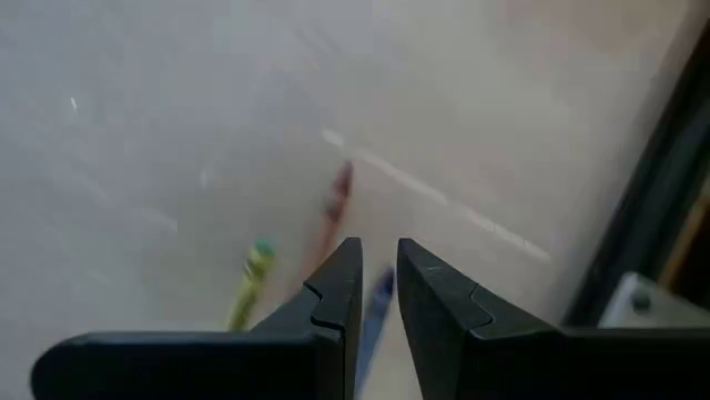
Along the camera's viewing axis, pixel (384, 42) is 15.4 cm out.
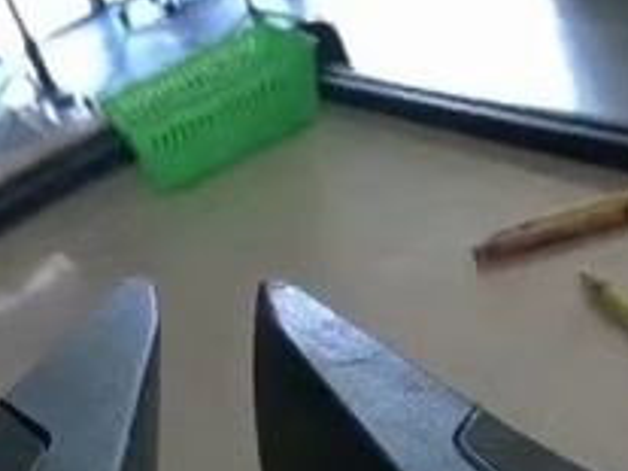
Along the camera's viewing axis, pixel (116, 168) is 77.7 cm out.
